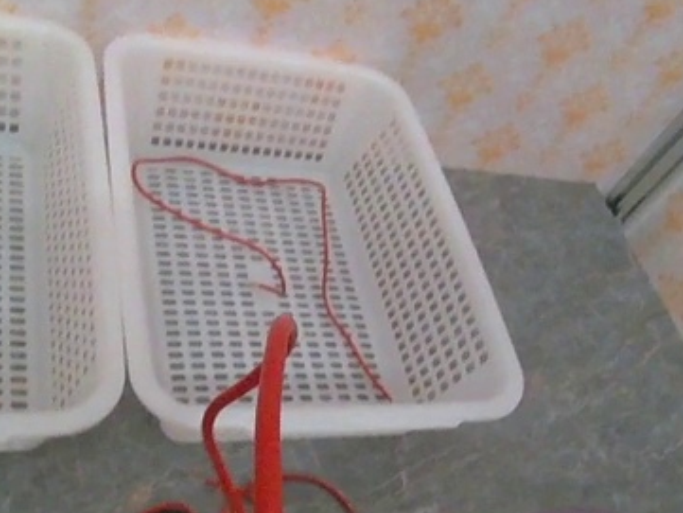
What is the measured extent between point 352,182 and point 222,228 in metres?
0.136

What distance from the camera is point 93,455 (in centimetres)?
46.9

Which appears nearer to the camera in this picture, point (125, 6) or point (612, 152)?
point (125, 6)

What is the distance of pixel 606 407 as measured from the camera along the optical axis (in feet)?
2.210

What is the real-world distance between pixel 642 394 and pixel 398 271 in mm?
269

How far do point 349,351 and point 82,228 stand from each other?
232 mm

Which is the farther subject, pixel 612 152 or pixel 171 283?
pixel 612 152

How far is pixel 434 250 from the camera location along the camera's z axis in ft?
1.943

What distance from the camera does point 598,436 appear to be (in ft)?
2.126

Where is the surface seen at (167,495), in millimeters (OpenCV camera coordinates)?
(-114, 157, 471)

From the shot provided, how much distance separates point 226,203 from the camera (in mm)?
649

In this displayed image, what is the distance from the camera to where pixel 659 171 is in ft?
2.856

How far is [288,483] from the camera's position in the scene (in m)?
0.510

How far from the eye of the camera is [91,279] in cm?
44.3

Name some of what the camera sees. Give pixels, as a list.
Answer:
- red cable (277, 409)

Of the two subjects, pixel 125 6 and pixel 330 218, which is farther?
pixel 330 218

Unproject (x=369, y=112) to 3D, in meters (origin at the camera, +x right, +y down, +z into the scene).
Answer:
(0.024, -0.128, 0.683)

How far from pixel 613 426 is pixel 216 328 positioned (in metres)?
0.360
